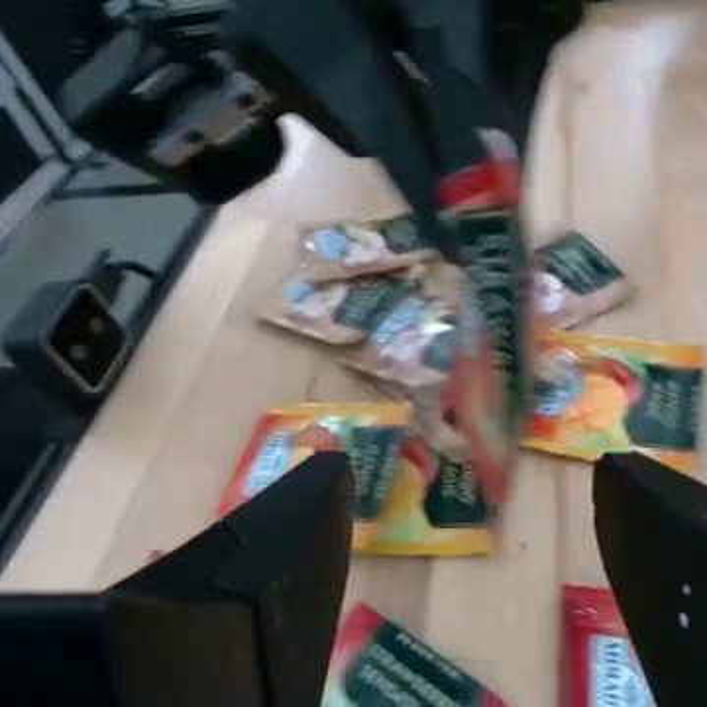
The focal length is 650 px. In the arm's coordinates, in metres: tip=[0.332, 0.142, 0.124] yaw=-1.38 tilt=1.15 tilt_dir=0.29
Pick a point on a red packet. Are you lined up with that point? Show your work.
Red packet: pixel (601, 676)
Spot straight below the gripper: (540, 699)
Error right in the picture ≈ 0.020 m
Error up in the picture ≈ 0.004 m
Picture right, in the arm's axes = (cos(yaw), sin(yaw)) = (cos(-1.38), sin(-1.38)) = (0.190, -0.982)
Picture up, in the arm's axes = (-sin(yaw), cos(yaw)) = (0.982, 0.190)
Move = error right * picture right + error up * picture up = 0.020 * (0.190, -0.982) + 0.004 * (0.982, 0.190) = (0.008, -0.019) m
New position = tip + move = (0.332, 0.142) + (0.008, -0.019) = (0.340, 0.123) m
Distance to move = sqrt(0.008^2 + (-0.019)^2) = 0.021 m
Lined up (within 0.02 m)? 0.021 >= 0.02, so no
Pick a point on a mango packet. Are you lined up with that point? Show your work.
Mango packet: pixel (619, 385)
Spot straight below the gripper: (540, 699)
Error right in the picture ≈ 0.049 m
Error up in the picture ≈ 0.117 m
Picture right, in the arm's axes = (cos(yaw), sin(yaw)) = (cos(-1.38), sin(-1.38)) = (0.190, -0.982)
Picture up, in the arm's axes = (-sin(yaw), cos(yaw)) = (0.982, 0.190)
Move = error right * picture right + error up * picture up = 0.049 * (0.190, -0.982) + 0.117 * (0.982, 0.190) = (0.124, -0.026) m
New position = tip + move = (0.332, 0.142) + (0.124, -0.026) = (0.456, 0.116) m
Distance to move = sqrt(0.124^2 + (-0.026)^2) = 0.127 m
Lined up (within 0.02 m)? 0.127 >= 0.02, so no
